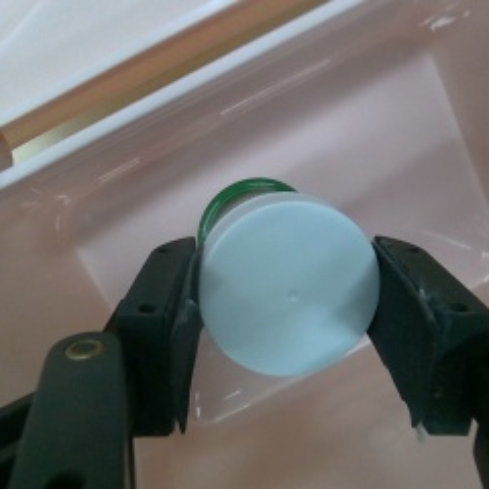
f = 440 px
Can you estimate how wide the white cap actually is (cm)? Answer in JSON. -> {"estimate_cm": 3.8}
